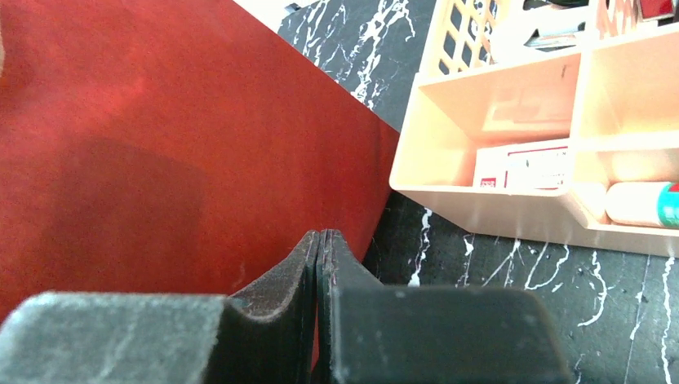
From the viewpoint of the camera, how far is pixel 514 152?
8.64 inches

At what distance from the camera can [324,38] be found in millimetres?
476

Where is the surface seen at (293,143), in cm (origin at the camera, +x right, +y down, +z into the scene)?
(-2.8, -3.0, 21.6)

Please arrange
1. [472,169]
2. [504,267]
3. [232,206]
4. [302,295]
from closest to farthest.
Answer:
[302,295]
[232,206]
[504,267]
[472,169]

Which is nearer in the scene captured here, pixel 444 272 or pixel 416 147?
pixel 416 147

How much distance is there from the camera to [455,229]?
249 millimetres

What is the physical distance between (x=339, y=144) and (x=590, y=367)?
0.620 ft

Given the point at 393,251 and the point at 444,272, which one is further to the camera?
the point at 393,251

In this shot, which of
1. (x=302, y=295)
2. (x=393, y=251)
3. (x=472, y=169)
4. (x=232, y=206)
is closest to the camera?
(x=302, y=295)

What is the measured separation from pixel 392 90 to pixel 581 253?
21.8 cm

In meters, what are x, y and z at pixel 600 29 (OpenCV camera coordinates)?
(0.107, -0.067, 0.144)

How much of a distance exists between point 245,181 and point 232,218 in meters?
0.021

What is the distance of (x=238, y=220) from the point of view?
0.613 feet

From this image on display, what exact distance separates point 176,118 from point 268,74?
61 mm

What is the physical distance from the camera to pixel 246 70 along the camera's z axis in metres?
0.190

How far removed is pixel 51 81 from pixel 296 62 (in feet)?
0.401

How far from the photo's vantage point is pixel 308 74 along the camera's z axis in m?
0.222

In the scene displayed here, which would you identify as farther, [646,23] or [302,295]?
[646,23]

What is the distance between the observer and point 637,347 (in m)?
0.163

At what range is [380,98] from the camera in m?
0.354

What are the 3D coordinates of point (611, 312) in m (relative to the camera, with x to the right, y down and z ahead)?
(0.136, 0.060, 0.174)

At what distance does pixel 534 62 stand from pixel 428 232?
0.141m

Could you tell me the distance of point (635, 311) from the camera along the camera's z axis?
0.168 m
